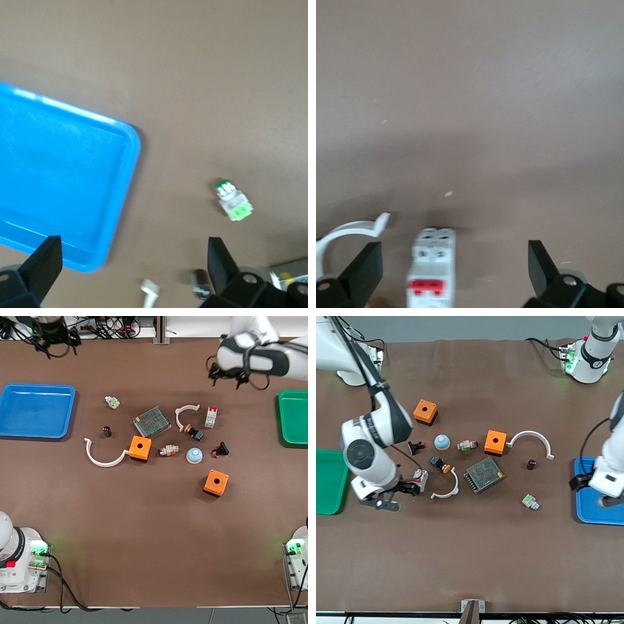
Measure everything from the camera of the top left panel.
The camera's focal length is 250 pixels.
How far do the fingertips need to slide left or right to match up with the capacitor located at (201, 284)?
Maybe 0.092 m right.
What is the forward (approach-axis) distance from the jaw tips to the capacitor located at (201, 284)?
0.220 m forward.
